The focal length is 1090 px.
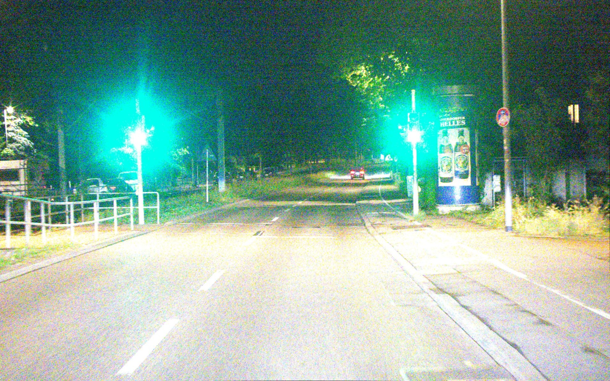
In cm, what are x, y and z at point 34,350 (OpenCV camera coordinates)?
(-234, 143, 951)

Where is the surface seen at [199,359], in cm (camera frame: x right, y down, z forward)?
(-87, 143, 910)

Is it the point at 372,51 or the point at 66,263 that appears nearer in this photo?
the point at 66,263

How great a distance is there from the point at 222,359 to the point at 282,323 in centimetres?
233

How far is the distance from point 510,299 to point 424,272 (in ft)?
13.9

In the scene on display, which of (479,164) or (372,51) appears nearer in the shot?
(479,164)

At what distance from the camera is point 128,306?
42.2 ft

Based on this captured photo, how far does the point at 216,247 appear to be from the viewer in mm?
22683

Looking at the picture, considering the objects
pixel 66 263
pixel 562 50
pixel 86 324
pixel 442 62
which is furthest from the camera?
pixel 562 50

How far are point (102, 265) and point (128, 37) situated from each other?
48178 mm

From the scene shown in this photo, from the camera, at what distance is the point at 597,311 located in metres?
11.2

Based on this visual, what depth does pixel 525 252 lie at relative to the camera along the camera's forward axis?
62.2 feet

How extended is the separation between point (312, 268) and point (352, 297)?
400 centimetres

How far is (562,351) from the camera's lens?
881cm

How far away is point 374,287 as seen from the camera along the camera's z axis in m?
15.2

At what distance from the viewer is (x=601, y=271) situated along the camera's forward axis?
15.3m

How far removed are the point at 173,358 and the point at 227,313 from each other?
3098 millimetres

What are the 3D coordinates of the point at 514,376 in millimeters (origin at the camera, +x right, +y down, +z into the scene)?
(1620, 1445, 8341)

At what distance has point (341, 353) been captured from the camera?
374 inches

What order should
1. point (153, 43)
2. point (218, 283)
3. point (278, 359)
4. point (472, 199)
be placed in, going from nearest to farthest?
point (278, 359)
point (218, 283)
point (472, 199)
point (153, 43)

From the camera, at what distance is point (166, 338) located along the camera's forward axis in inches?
398

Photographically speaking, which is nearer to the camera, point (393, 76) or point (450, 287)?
point (450, 287)

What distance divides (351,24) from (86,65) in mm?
17876
